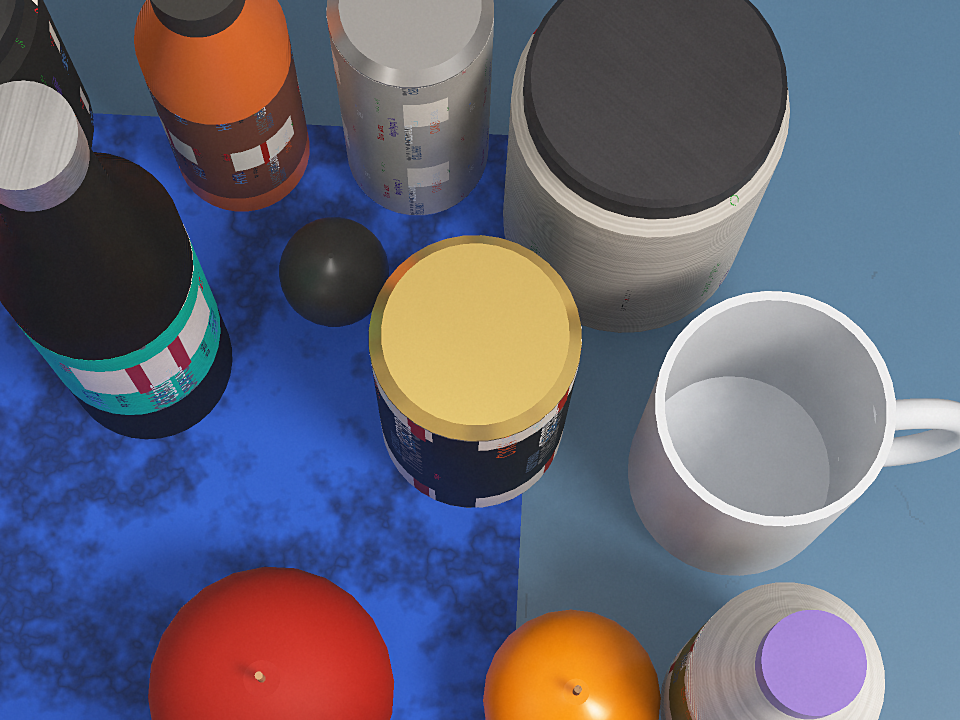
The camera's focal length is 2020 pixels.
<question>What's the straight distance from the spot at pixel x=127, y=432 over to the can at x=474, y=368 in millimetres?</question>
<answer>168</answer>
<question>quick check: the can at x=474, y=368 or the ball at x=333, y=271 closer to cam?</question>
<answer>can</answer>
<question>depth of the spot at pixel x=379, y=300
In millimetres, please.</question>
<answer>626</answer>
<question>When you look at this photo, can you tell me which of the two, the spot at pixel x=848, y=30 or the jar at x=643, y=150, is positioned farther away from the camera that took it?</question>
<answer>spot at pixel x=848, y=30</answer>
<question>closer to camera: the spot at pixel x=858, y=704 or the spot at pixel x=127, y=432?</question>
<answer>spot at pixel x=858, y=704</answer>
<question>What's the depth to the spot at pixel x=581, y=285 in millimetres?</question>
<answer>697</answer>
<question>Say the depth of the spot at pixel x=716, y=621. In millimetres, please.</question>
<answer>618</answer>
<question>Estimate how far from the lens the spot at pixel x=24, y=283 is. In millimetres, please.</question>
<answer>585</answer>
